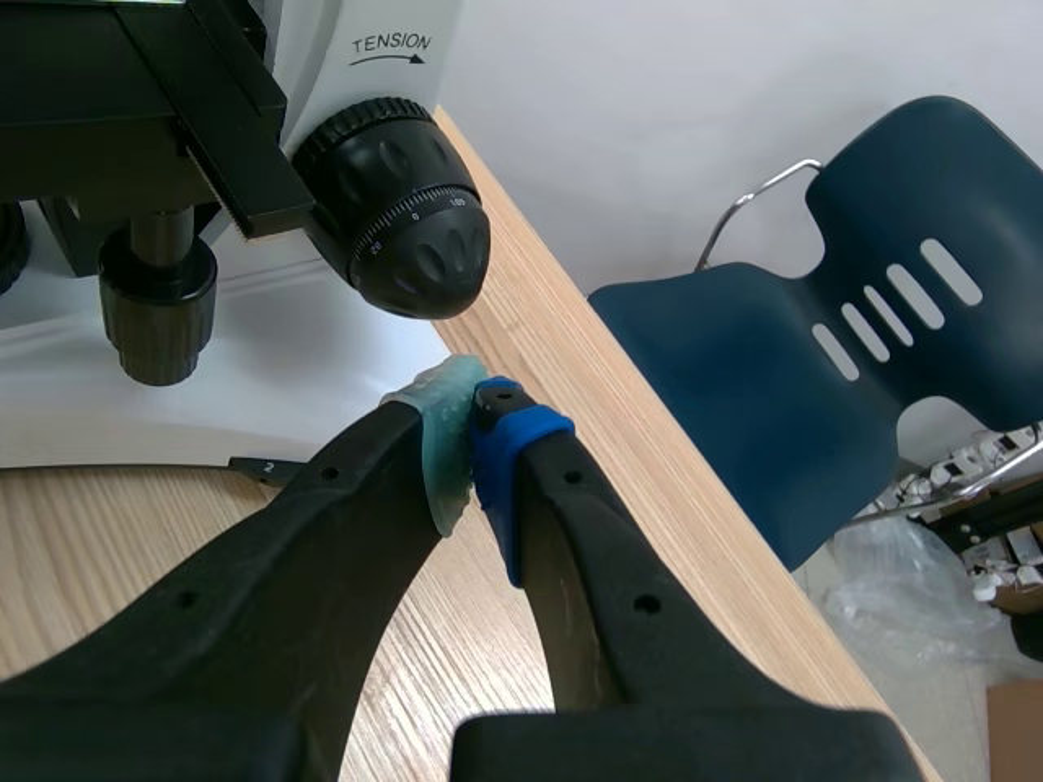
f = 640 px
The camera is 27.0 centimetres above the table.
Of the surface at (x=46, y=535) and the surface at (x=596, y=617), the surface at (x=596, y=617) is higher.
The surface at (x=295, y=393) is 5.3 centimetres above the table.
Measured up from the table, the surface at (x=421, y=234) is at 14.1 centimetres.
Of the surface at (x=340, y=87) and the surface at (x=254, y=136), the surface at (x=340, y=87) is lower.
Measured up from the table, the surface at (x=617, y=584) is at 21.1 centimetres.
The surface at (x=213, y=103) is 17.8 centimetres above the table.
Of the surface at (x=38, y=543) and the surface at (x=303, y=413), the surface at (x=38, y=543) is lower.
